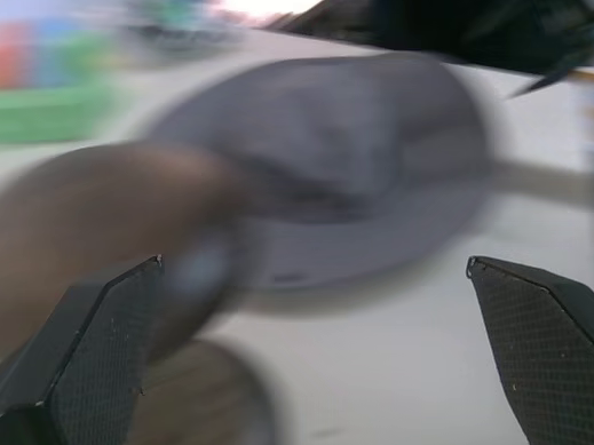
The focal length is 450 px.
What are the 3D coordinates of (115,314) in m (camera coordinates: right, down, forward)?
(-0.031, 0.016, 0.075)

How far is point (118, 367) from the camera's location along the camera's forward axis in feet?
0.246

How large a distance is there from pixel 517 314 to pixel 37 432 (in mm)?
81

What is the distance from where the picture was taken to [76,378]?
6.1cm

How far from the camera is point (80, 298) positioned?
72 millimetres

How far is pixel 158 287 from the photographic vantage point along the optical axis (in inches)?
3.94

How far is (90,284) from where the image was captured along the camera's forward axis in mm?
75

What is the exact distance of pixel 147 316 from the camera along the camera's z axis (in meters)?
0.092

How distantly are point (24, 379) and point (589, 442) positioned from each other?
8.0 cm

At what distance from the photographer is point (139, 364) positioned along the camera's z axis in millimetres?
87

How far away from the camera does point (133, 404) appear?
0.268 ft

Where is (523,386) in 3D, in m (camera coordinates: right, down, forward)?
(0.041, 0.030, 0.083)

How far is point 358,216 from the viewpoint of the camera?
0.346 metres

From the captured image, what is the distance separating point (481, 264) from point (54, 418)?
0.087 metres

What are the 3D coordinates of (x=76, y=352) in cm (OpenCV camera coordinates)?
(-3.1, 1.8, 6.1)
